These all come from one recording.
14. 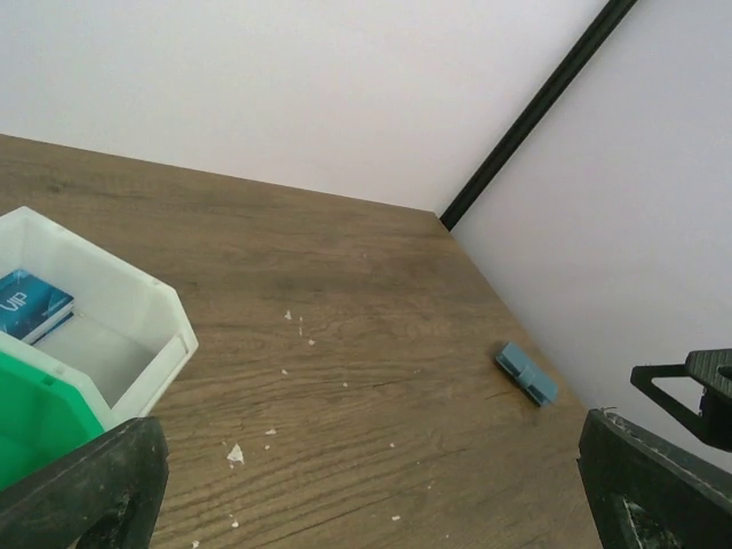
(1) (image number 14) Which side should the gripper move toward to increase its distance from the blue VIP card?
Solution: right
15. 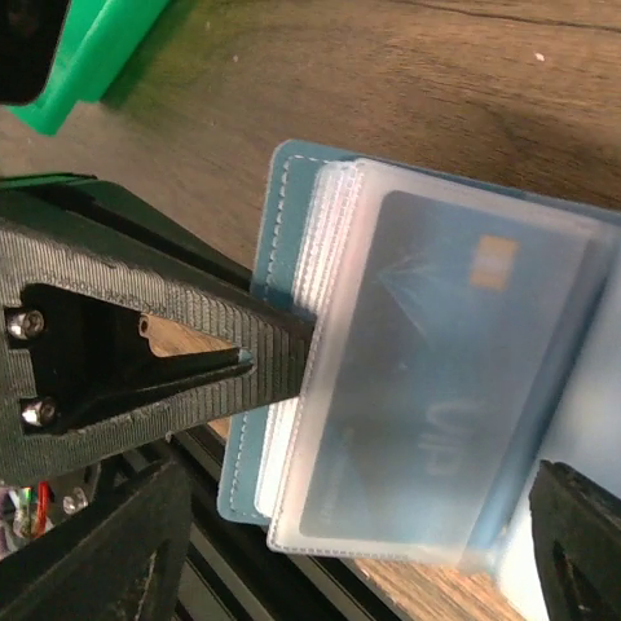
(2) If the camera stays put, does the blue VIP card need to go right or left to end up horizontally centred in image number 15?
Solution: left
